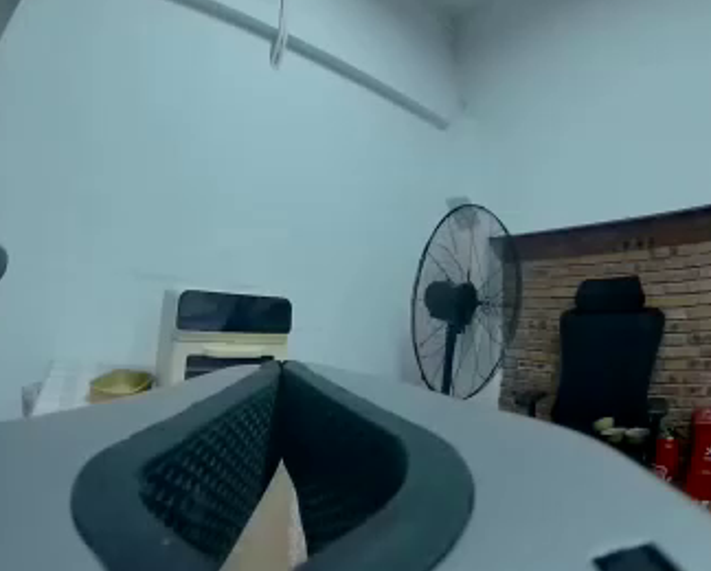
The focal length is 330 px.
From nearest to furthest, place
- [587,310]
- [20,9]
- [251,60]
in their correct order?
1. [20,9]
2. [251,60]
3. [587,310]

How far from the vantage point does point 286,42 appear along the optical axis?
1172 millimetres

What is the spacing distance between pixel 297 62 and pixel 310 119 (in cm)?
28.5

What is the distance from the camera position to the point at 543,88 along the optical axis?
5.315 ft

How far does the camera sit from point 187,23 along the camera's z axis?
89.4cm

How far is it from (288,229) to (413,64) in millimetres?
1324

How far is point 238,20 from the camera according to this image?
1022mm

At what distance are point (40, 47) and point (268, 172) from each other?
0.957m

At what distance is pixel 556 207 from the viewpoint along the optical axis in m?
1.651

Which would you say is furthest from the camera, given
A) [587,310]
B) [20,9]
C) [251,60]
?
[587,310]

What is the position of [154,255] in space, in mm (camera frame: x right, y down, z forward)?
(-640, -72, 941)

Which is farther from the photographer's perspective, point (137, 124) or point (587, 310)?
point (587, 310)

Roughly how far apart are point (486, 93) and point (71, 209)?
2.307 meters

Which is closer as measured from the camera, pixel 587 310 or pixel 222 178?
pixel 222 178

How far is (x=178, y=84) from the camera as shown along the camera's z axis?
0.914 metres

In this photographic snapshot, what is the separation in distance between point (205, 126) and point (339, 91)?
72.6 cm

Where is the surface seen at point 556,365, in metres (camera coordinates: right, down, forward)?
(1.094, 0.468, 1.779)

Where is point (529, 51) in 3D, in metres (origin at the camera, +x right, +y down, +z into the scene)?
(1.146, -1.337, 1.642)

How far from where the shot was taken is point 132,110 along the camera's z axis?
0.826 metres

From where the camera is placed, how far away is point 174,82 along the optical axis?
0.902 m

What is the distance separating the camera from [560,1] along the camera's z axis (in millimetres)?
1433

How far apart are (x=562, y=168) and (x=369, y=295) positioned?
122.2 cm
